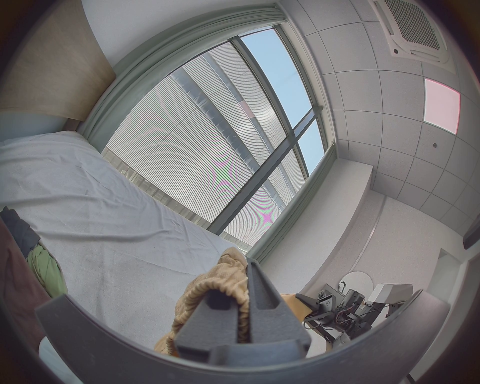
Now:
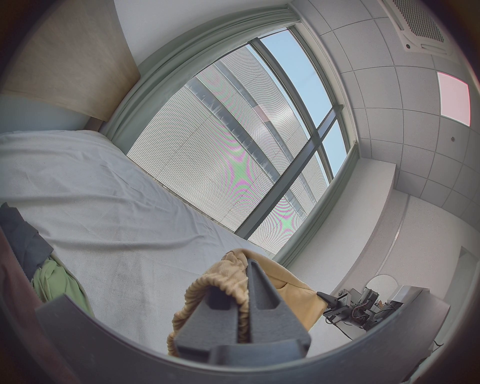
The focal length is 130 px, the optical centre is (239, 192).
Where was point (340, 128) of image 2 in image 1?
[318, 128]
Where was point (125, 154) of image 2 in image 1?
[100, 151]
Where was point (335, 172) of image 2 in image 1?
[310, 170]
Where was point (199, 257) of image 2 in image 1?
[159, 249]
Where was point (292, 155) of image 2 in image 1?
[266, 153]
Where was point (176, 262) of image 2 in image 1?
[135, 252]
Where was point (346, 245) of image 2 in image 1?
[319, 242]
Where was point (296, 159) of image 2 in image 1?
[272, 156]
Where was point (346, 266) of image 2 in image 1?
[318, 261]
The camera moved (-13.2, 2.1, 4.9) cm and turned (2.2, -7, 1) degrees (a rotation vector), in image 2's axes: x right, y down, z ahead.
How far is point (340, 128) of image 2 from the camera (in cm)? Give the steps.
Same point in image 1: (318, 128)
Lens distortion: too large to triangulate
Estimated depth ≈ 185.8 cm
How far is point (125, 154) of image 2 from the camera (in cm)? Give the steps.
Same point in image 1: (100, 151)
Lens distortion: too large to triangulate
Estimated depth ≈ 70.9 cm
